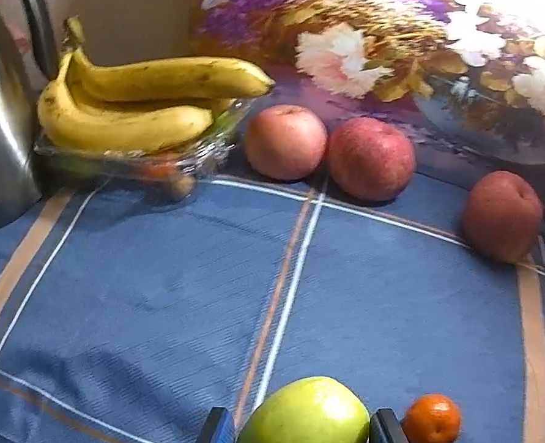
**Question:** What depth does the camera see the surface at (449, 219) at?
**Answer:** roughly 33.0 cm

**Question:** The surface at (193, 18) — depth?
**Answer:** roughly 33.6 cm

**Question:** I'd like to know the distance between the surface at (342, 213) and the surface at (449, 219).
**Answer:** roughly 10.7 cm

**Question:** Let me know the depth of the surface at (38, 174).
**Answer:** roughly 32.4 cm

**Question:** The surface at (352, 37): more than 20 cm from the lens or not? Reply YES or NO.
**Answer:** YES

